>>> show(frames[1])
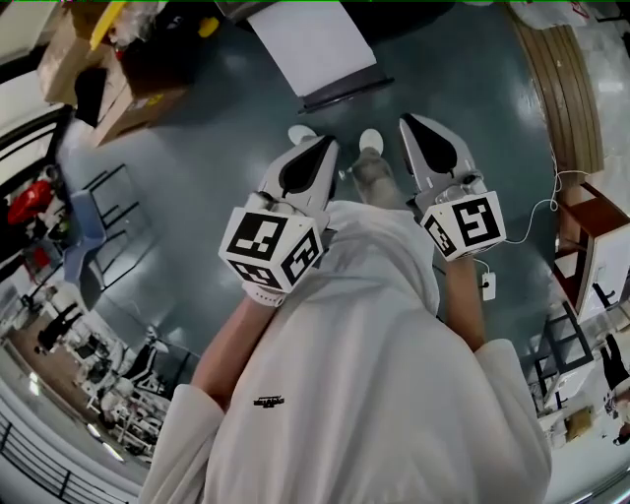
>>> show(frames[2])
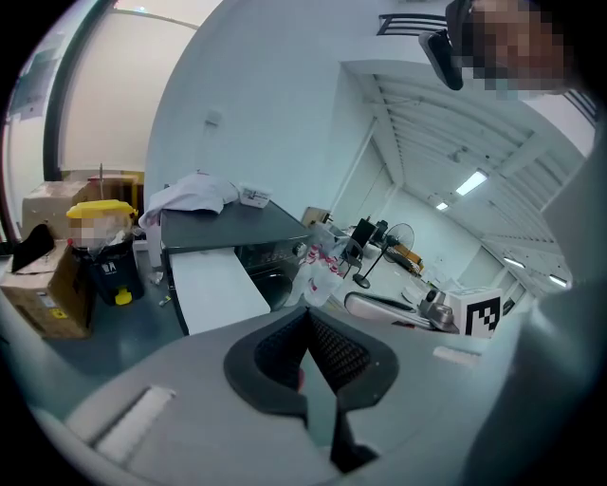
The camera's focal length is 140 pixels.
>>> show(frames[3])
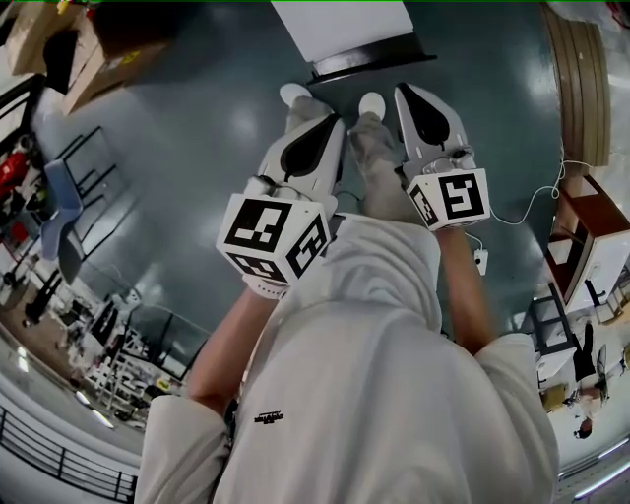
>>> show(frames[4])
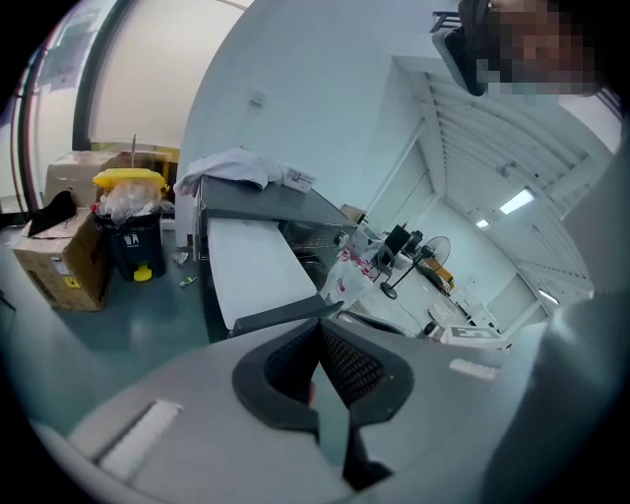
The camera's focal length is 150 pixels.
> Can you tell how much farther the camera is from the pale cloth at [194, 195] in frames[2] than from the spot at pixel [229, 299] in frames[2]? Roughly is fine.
The pale cloth at [194, 195] in frames[2] sits 10 cm further back.
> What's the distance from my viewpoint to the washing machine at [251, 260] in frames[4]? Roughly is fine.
I'd say 27 cm.
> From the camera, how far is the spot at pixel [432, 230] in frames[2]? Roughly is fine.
It's 434 cm away.
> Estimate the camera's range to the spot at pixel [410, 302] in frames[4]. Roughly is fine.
Somewhere near 270 cm.
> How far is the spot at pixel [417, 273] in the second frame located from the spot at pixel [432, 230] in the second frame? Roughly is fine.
I get 176 cm.
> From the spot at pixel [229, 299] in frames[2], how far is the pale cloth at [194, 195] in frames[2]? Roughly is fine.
Approximately 35 cm.
